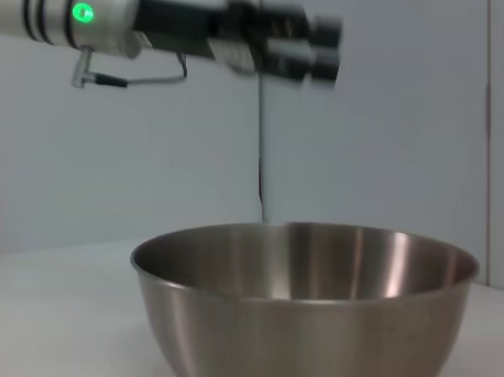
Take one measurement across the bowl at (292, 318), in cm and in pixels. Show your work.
Physical span ≈ 18.9 cm
Edges: (149, 317), (461, 317)
Span in pixels = 461 - 149 = 312 px
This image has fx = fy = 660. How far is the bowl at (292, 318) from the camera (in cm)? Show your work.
Depth = focal length * physical span / span in pixels = 660 * 18.9 / 312 = 40.0 cm
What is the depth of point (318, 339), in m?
0.37
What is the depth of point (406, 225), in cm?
78.3
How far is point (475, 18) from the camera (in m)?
0.68
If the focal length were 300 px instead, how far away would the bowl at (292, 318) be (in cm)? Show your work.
Depth = focal length * physical span / span in pixels = 300 * 18.9 / 312 = 18.2 cm
